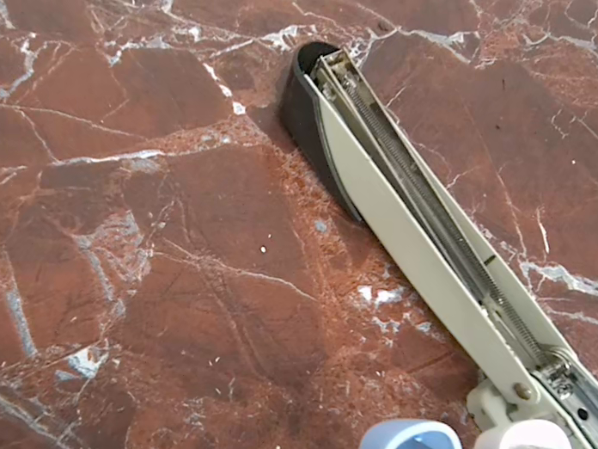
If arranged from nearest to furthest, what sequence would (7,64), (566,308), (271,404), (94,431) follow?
(94,431)
(271,404)
(7,64)
(566,308)

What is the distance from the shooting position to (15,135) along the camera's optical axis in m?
0.208

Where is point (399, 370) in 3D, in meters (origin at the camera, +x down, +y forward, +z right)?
(0.051, 0.218, 0.035)

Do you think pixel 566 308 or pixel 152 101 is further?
pixel 566 308

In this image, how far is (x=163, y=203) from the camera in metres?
0.216

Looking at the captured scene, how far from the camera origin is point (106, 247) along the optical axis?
19.9 centimetres

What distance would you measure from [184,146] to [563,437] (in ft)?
0.528

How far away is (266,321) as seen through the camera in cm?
20.8

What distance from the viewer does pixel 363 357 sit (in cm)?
21.5

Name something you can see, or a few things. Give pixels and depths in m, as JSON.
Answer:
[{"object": "long stapler", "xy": [446, 241], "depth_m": 0.220}]

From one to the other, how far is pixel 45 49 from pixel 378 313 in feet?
0.539

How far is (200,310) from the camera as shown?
0.201 m

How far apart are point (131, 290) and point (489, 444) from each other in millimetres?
123

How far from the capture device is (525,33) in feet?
1.114

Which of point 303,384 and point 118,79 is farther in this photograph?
point 118,79

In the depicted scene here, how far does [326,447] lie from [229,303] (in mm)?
57

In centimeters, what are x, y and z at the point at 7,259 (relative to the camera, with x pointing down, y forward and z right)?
(1.1, 18.4, -10.0)

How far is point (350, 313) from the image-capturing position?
0.729 feet
